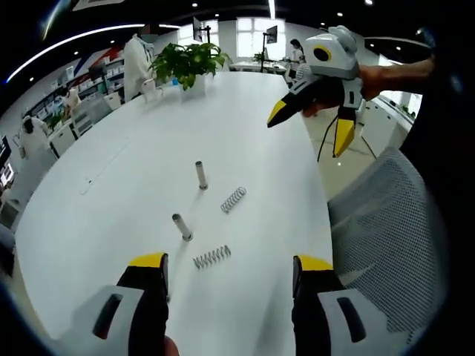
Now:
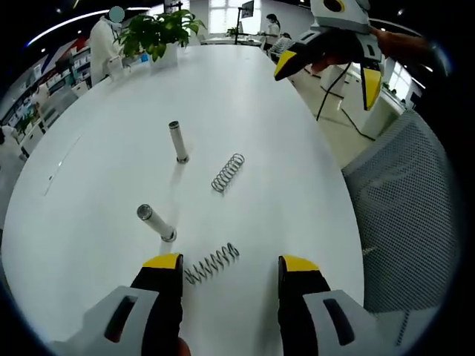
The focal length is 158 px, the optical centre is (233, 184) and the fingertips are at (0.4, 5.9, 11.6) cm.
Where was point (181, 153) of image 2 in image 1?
[202, 183]
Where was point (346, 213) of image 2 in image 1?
[325, 238]
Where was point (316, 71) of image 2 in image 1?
[307, 116]
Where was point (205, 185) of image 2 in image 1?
[217, 206]
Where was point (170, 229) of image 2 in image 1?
[189, 232]
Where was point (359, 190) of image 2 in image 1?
[341, 219]
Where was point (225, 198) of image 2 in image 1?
[229, 217]
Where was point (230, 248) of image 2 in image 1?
[226, 248]
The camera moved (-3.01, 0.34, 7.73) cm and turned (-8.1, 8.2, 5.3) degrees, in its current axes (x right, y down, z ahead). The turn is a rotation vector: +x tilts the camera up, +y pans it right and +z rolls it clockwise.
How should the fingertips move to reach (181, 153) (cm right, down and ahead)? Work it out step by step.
Match in image 1: (202, 183)
Lens distortion: too large to triangulate
Depth by eye ≈ 18.6 cm
Right of the camera ≈ -6.5 cm
Down from the camera ≈ -3.9 cm
Offset = (right, down, depth) - fingertips = (-6.5, -3.9, 18.6) - (0.4, 5.9, 11.6) = (-6.9, -9.8, 7.0) cm
Between the fingers? no
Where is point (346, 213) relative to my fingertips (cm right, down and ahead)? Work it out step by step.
Match in image 1: (325, 238)
Lens distortion: too large to triangulate
Depth by eye ≈ 16.4 cm
Right of the camera ≈ 14.8 cm
Down from the camera ≈ 3.7 cm
Offset = (right, down, depth) - fingertips = (14.8, 3.7, 16.4) - (0.4, 5.9, 11.6) = (14.4, -2.2, 4.8) cm
Between the fingers? no
